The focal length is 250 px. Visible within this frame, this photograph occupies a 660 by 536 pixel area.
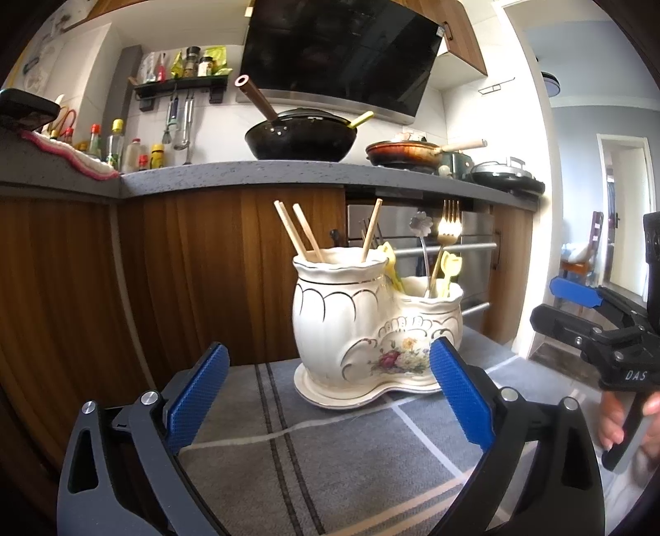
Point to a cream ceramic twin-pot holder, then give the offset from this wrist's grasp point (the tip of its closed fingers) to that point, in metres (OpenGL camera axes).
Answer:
(342,313), offset (0.009, 0.003, -0.064)

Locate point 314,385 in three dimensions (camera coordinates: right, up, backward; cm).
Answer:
(-1.5, -11.2, -23.4)

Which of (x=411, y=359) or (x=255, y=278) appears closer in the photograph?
(x=411, y=359)

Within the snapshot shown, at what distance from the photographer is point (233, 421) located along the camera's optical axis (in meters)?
0.208

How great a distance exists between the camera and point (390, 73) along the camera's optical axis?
0.899m

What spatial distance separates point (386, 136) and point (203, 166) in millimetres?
1064

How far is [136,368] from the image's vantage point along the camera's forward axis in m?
0.363

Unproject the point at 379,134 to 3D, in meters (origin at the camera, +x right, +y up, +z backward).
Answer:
(0.249, 0.696, -1.134)

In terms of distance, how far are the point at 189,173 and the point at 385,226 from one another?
0.429 meters

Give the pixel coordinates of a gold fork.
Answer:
(447, 235)

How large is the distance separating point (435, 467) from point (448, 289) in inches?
6.98

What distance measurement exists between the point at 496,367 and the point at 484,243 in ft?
2.015

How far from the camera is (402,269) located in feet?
2.021

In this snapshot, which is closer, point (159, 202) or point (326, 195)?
point (159, 202)

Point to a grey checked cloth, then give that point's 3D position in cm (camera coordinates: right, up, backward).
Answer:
(330, 453), at (0.0, -15.4, -17.6)

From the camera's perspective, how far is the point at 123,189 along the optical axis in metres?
0.313

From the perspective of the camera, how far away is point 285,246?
19.20 inches

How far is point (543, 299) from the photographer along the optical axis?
2.974ft

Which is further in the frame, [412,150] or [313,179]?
[412,150]

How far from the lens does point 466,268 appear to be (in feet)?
2.387
